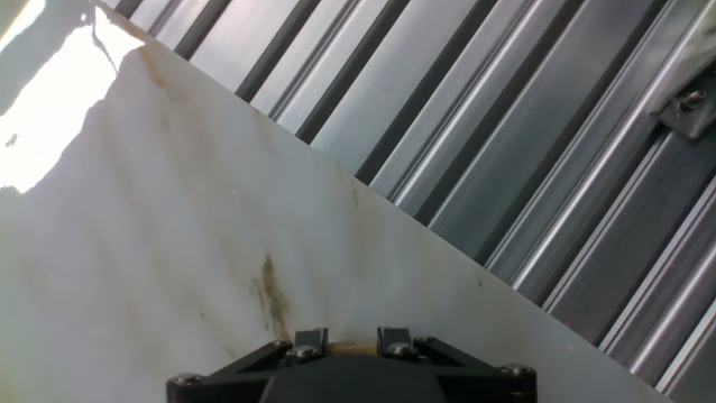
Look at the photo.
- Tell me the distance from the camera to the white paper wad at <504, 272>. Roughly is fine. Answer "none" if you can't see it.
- none
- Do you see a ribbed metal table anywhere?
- yes
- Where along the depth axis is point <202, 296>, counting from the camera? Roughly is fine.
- 277 millimetres
